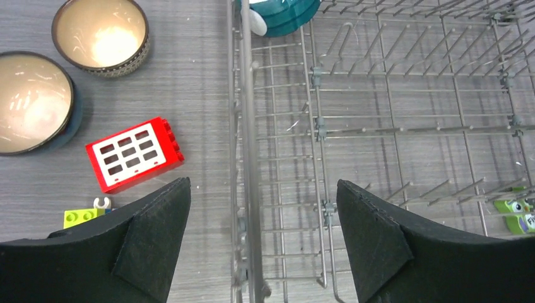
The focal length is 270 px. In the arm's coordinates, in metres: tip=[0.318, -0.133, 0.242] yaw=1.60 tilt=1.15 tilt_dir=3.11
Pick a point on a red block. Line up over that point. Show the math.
Red block: pixel (134, 154)
Spot straight below the gripper: (242, 212)
Gap right in the picture: about -0.135 m
Gap up in the picture: about 0.065 m
Picture right, in the arm's axes = (cos(yaw), sin(yaw)) = (cos(1.60), sin(1.60)) = (-0.029, 1.000)
Picture up, in the arm's axes = (-sin(yaw), cos(yaw)) = (-1.000, -0.029)
Move = gap right * picture right + gap up * picture up = -0.135 * (-0.029, 1.000) + 0.065 * (-1.000, -0.029) = (-0.061, -0.137) m
Target = tip + move = (0.318, -0.133) + (-0.061, -0.137) = (0.257, -0.270) m
Distance to move = sqrt((-0.061)^2 + (-0.137)^2) = 0.150 m
Lined up before the move (within 0.02 m)? 0.150 >= 0.02, so no
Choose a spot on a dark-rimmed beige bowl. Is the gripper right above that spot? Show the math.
Dark-rimmed beige bowl: pixel (99, 26)
Spot straight below the gripper: (242, 212)
Gap right in the picture: about -0.200 m
Gap up in the picture: about 0.238 m
Picture right, in the arm's axes = (cos(yaw), sin(yaw)) = (cos(1.60), sin(1.60)) = (-0.029, 1.000)
Picture up, in the arm's axes = (-sin(yaw), cos(yaw)) = (-1.000, -0.029)
Move = gap right * picture right + gap up * picture up = -0.200 * (-0.029, 1.000) + 0.238 * (-1.000, -0.029) = (-0.232, -0.207) m
Target = tip + move = (0.318, -0.133) + (-0.232, -0.207) = (0.086, -0.340) m
Distance to move = sqrt((-0.232)^2 + (-0.207)^2) = 0.311 m
Lined up (within 0.02 m)? 0.311 >= 0.02, so no
